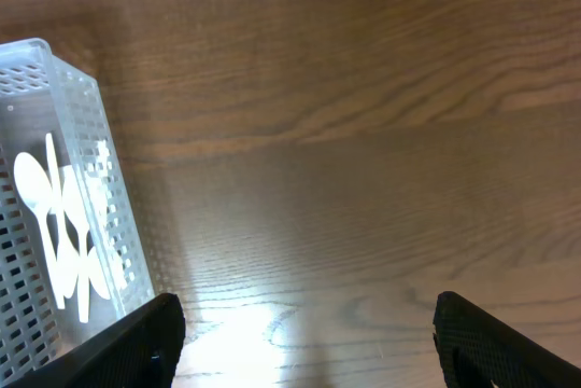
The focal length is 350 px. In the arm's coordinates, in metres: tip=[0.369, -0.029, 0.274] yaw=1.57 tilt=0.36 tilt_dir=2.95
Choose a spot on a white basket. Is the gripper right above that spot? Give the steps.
White basket: pixel (29, 96)
Going straight down, the gripper lands at: (285, 205)
Offset right in the image ~ -0.257 m
Offset up in the image ~ 0.113 m
Image right, in the arm's axes = (cos(yaw), sin(yaw)) = (cos(1.57), sin(1.57)) = (0.001, 1.000)
Image up, in the arm's axes = (-sin(yaw), cos(yaw)) = (-1.000, 0.001)
Move = offset right * image right + offset up * image up = -0.257 * (0.001, 1.000) + 0.113 * (-1.000, 0.001) = (-0.113, -0.257) m
Target = tip + move = (0.369, -0.029) + (-0.113, -0.257) = (0.256, -0.286) m
Distance to move = sqrt((-0.113)**2 + (-0.257)**2) = 0.281 m
Lined up (within 0.02 m)? 0.281 >= 0.02, so no
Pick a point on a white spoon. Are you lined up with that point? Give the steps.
White spoon: pixel (33, 188)
Going straight down, the gripper lands at: (285, 205)
Offset right in the image ~ -0.252 m
Offset up in the image ~ 0.021 m
Image right, in the arm's axes = (cos(yaw), sin(yaw)) = (cos(1.57), sin(1.57)) = (0.001, 1.000)
Image up, in the arm's axes = (-sin(yaw), cos(yaw)) = (-1.000, 0.001)
Move = offset right * image right + offset up * image up = -0.252 * (0.001, 1.000) + 0.021 * (-1.000, 0.001) = (-0.021, -0.252) m
Target = tip + move = (0.369, -0.029) + (-0.021, -0.252) = (0.348, -0.281) m
Distance to move = sqrt((-0.021)**2 + (-0.252)**2) = 0.253 m
Lined up (within 0.02 m)? 0.253 >= 0.02, so no
